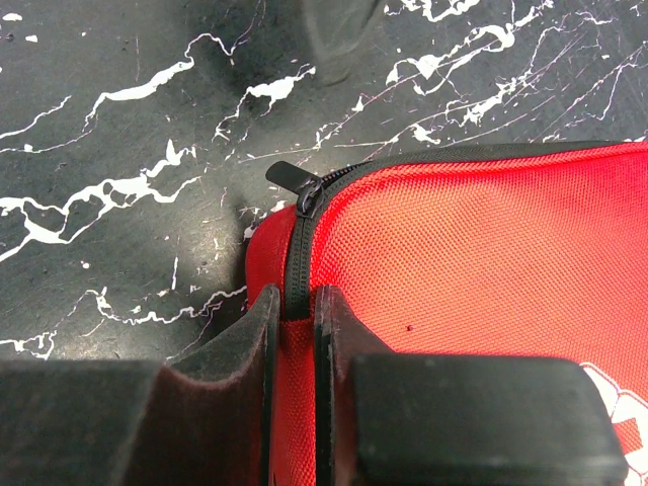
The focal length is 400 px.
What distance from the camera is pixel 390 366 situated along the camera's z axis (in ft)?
0.11

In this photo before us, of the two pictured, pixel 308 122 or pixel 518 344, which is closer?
pixel 518 344

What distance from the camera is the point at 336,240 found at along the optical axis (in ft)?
0.48

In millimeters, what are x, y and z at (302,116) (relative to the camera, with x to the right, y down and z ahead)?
(-13, -77, 235)

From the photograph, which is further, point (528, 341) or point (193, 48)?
point (193, 48)

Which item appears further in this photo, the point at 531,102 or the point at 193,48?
the point at 531,102

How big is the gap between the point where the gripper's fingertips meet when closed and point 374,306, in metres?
0.03

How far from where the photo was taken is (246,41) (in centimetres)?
22.6

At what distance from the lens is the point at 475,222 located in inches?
6.39

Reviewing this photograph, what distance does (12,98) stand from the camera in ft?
0.61

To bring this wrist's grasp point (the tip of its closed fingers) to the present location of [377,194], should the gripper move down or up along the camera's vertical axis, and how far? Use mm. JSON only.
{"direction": "up", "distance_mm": 36}

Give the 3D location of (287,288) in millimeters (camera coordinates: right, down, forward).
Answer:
(-13, 14, 137)

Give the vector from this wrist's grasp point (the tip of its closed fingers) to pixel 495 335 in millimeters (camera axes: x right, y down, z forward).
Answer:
(79, 20, 16)

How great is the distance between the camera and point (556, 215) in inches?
6.91

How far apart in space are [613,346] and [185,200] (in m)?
0.22

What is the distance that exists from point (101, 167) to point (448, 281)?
0.570 feet

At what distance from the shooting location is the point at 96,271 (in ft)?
0.64

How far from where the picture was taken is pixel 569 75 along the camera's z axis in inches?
12.38

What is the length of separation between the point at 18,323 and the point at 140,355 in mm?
55

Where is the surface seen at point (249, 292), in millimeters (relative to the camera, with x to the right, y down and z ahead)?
(-36, 22, 190)

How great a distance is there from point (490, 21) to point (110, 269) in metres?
0.30

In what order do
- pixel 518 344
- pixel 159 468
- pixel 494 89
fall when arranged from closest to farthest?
pixel 159 468 → pixel 518 344 → pixel 494 89

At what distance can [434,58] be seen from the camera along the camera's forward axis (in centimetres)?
27.0

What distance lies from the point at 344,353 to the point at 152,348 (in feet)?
0.51

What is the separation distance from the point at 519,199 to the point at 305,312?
0.10 meters

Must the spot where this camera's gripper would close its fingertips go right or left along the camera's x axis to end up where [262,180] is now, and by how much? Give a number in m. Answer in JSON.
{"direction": "left", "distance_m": 0.027}

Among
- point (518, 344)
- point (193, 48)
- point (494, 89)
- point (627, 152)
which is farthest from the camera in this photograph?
point (494, 89)
